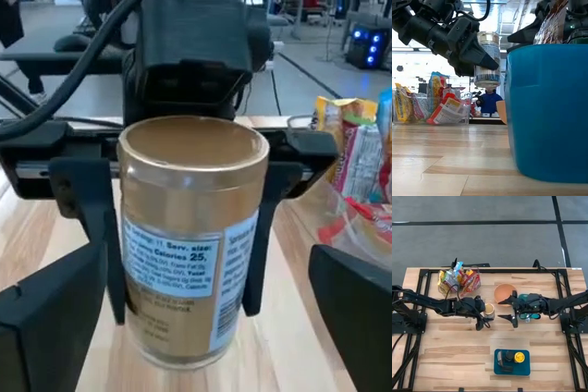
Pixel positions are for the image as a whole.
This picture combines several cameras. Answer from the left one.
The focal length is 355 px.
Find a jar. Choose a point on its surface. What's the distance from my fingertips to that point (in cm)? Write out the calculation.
Where the fingertips would meet: pixel (212, 258), depth ≈ 10.9 cm
Jar: pixel (192, 234), depth ≈ 13.0 cm
Ahead = object depth − fingertip depth = 13.0 − 10.9 = 2.1 cm
Right of the fingertips ≈ -0.5 cm
Down from the fingertips ≈ -0.5 cm
Straight-line distance = √(ahead² + right² + down²) = √(2.1² + (-0.5)² + (-0.5)²) = 2.2 cm
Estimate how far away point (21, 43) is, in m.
1.051
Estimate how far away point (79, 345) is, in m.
0.085
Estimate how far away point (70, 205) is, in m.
0.189
